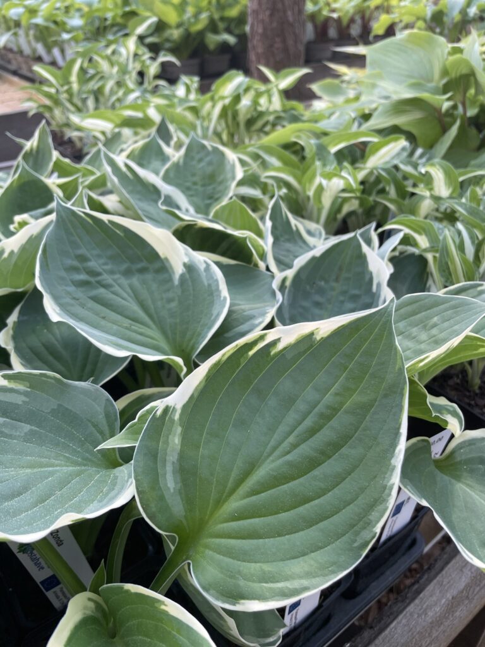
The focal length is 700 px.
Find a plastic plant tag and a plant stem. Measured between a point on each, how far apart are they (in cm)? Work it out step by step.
Plastic plant tag: at (406, 499), depth ≈ 46.0 cm
Plant stem: at (59, 567), depth ≈ 37.8 cm
Difference across the image ≈ 20.6 cm
Depth difference = 46.0 − 37.8 = 8.2 cm
Straight-line distance = √(difference across the image² + depth difference²) = √(20.6² + 8.2²) = 22.2 cm
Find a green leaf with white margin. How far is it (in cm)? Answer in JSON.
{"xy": [278, 460], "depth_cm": 33.2}
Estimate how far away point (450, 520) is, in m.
0.38
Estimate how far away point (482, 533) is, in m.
0.38
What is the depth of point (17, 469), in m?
0.35
